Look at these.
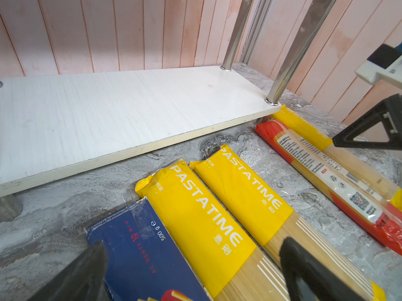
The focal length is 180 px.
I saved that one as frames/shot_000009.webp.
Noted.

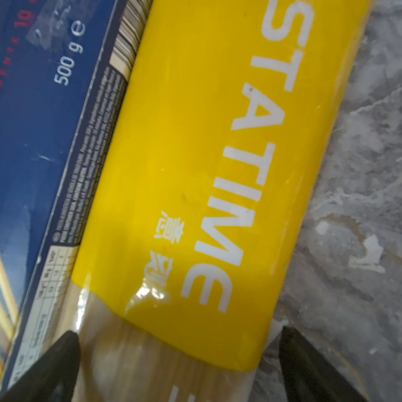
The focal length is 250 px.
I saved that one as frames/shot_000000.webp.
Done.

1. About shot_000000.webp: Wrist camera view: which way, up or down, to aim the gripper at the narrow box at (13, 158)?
Up
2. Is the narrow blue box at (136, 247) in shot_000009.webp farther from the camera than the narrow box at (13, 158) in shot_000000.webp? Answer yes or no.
Yes
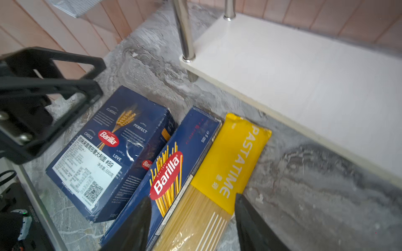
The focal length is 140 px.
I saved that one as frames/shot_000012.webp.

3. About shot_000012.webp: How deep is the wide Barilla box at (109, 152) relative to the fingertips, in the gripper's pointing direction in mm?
126 mm
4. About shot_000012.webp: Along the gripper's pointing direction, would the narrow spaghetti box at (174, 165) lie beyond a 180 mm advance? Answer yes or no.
No
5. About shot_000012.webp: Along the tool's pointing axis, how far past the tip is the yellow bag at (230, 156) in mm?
131 mm
